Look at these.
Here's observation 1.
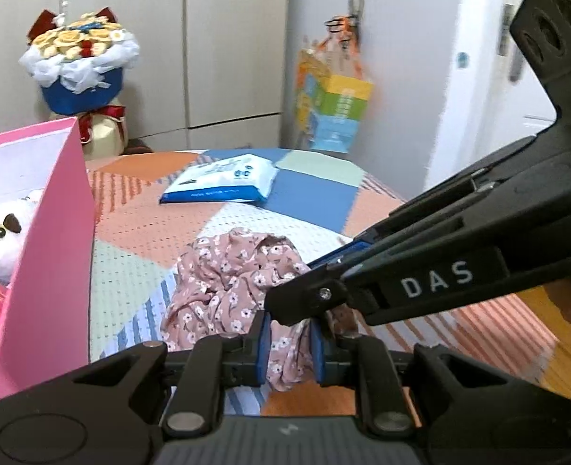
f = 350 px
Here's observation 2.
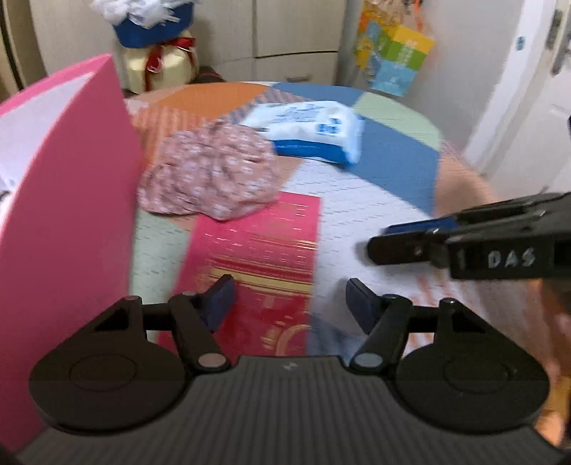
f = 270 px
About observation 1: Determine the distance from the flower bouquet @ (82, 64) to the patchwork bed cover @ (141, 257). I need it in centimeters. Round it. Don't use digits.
fifty centimetres
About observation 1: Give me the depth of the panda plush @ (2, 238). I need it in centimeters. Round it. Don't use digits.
twenty-one centimetres
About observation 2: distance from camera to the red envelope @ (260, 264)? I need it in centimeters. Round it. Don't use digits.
seventeen centimetres
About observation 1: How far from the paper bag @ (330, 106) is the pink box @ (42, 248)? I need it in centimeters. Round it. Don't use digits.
seventy-two centimetres
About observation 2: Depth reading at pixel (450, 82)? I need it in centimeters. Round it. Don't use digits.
forty-nine centimetres
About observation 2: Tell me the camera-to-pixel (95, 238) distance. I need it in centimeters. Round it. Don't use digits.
twelve centimetres
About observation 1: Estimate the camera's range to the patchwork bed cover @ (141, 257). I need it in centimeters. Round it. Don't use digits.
thirty centimetres
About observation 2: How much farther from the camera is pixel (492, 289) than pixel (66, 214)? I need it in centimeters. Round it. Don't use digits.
eight centimetres
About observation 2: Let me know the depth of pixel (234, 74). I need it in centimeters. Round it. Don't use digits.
eighty-two centimetres
